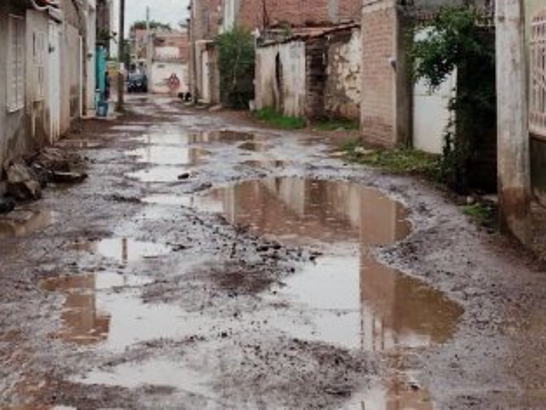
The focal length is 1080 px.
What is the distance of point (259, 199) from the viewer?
14.5m

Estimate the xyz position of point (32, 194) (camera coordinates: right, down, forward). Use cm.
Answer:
(-309, -13, 1377)

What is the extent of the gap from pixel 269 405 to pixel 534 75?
31.3ft

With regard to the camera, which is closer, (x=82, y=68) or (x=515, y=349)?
(x=515, y=349)

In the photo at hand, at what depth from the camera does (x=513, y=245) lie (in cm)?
1038

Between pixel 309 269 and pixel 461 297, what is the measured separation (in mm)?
1579

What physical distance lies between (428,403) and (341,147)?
61.3 ft

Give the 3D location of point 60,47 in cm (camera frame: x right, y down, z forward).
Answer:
(-539, -397, 2706)

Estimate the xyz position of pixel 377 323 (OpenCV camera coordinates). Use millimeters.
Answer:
(720, 816, 7500)

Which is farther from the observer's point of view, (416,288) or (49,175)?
(49,175)

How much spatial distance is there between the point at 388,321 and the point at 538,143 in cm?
687

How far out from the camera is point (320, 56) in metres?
32.4

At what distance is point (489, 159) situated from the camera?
14853mm

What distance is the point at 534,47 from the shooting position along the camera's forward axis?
14079 mm

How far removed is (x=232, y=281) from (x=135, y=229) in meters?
3.06

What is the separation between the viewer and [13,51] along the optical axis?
1726cm

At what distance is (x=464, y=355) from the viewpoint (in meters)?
6.63

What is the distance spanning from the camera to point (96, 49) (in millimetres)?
46044

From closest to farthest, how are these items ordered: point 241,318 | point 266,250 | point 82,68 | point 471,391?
point 471,391, point 241,318, point 266,250, point 82,68

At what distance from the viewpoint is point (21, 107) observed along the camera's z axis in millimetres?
18093

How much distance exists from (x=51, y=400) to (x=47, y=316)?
6.72 feet

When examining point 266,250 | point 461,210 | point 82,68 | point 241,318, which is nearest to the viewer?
point 241,318

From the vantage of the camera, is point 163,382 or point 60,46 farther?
point 60,46
